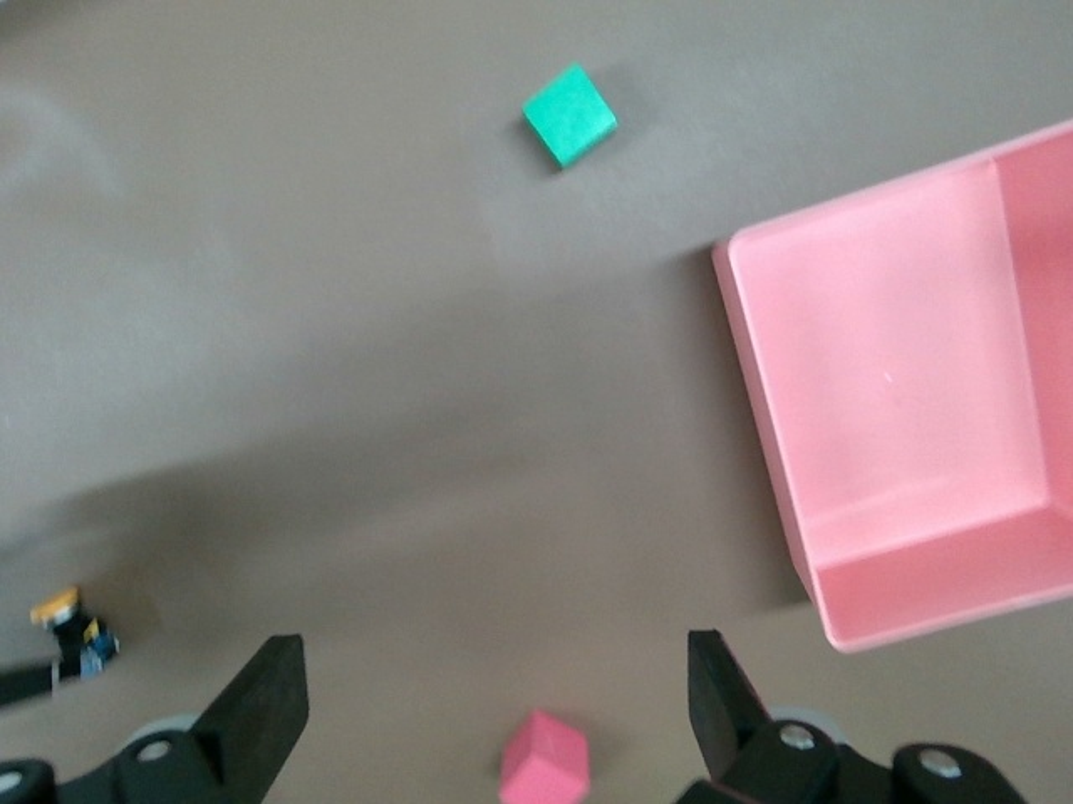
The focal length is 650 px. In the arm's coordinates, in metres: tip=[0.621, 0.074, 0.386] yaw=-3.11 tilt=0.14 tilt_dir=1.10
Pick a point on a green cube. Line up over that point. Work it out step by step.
Green cube: pixel (567, 113)
Going straight down, the gripper lands at: (554, 364)
Gap right in the image: about 0.013 m
Gap up in the image: about 0.189 m
Image right, in the arm's axes = (cos(yaw), sin(yaw)) = (cos(-3.11), sin(-3.11)) = (-1.000, -0.032)
Image up, in the arm's axes = (-sin(yaw), cos(yaw)) = (0.032, -1.000)
Move = gap right * image right + gap up * image up = 0.013 * (-1.000, -0.032) + 0.189 * (0.032, -1.000) = (-0.007, -0.189) m
Goal = tip + move = (0.621, 0.074) + (-0.007, -0.189) = (0.614, -0.115) m
Distance to move = sqrt((-0.007)^2 + (-0.189)^2) = 0.189 m
Lined up before the move (within 0.02 m)? 0.189 >= 0.02, so no
